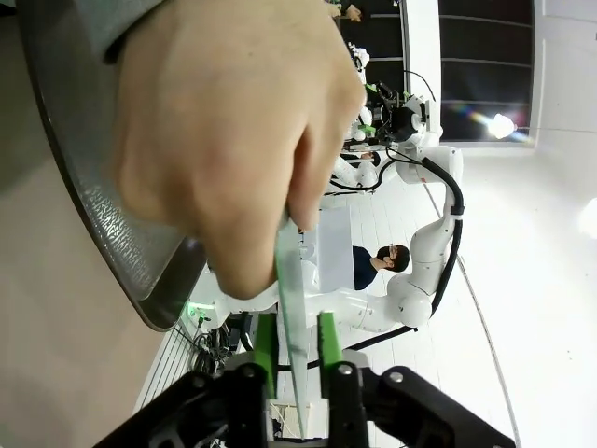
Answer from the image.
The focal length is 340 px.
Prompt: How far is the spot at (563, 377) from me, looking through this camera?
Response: 85.1 inches

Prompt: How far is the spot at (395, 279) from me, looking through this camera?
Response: 38.0 inches

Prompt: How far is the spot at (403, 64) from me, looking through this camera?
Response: 198.8 inches

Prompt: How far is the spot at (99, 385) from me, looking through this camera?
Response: 15.5 inches

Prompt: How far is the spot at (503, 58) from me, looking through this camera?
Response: 180.9 inches

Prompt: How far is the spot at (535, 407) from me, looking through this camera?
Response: 81.4 inches

